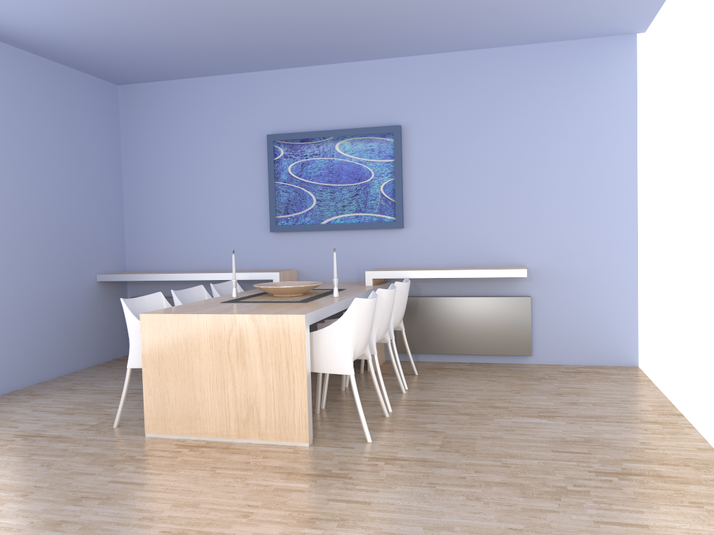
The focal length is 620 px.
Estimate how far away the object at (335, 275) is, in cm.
426.7
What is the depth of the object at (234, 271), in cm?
445.6
